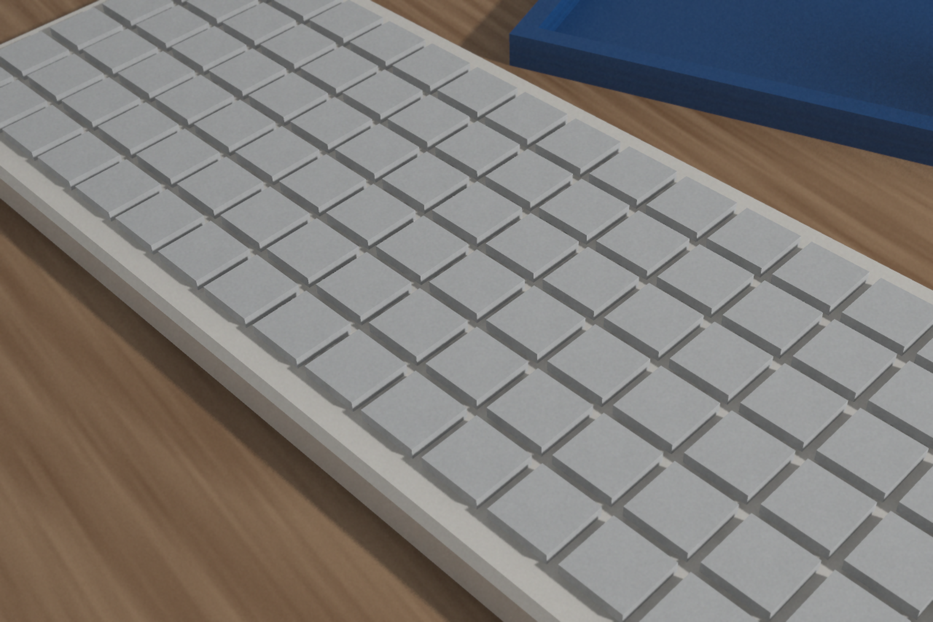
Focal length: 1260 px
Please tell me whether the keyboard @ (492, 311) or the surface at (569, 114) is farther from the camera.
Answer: the surface at (569, 114)
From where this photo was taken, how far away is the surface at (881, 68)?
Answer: about 38.1 cm
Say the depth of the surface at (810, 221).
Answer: about 33.6 cm
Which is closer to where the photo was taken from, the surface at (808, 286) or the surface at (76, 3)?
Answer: the surface at (808, 286)
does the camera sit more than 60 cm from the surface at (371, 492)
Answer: no
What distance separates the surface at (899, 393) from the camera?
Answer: about 26.7 cm
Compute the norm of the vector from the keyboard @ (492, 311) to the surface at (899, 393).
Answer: about 9.1 cm
